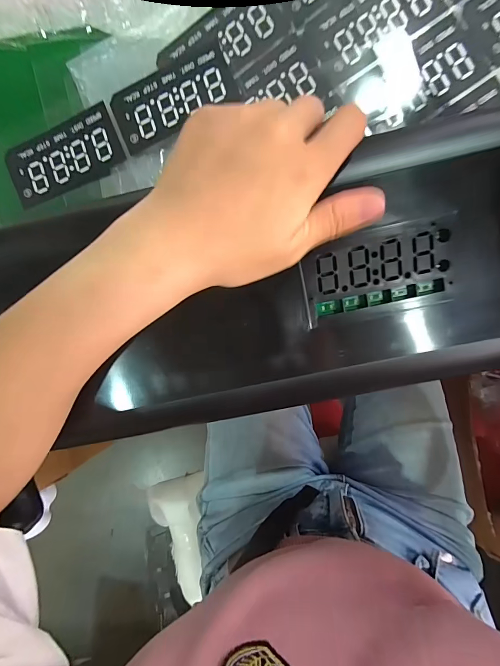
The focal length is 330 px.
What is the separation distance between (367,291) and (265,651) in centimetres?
21.8

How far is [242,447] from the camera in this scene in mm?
439

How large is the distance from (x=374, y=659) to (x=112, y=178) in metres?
0.357

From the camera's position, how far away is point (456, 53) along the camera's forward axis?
0.751 ft

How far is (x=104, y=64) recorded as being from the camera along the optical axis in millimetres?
251

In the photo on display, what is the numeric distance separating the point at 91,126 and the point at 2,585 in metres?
0.308

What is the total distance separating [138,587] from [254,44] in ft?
4.274

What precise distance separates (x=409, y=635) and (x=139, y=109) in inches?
15.77

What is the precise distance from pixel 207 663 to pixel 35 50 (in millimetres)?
434

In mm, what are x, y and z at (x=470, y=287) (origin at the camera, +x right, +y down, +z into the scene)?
(136, -28, 202)

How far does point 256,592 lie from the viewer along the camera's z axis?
0.738 feet

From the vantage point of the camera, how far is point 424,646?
19.5 cm

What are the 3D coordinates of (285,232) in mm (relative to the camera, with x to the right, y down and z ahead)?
(18, -52, 168)

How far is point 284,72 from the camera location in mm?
234

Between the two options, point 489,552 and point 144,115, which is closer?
point 144,115

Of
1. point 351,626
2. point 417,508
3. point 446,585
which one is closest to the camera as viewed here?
point 351,626

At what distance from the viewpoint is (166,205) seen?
15.6 cm

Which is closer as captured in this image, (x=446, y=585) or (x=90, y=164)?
(x=90, y=164)

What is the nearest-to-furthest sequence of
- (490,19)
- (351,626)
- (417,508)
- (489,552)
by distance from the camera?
(351,626) < (490,19) < (417,508) < (489,552)

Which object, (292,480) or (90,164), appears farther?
(292,480)

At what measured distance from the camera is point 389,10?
22.9cm

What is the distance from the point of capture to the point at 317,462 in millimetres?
471

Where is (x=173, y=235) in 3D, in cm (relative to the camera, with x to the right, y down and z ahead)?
(-3.6, -4.6, 15.4)
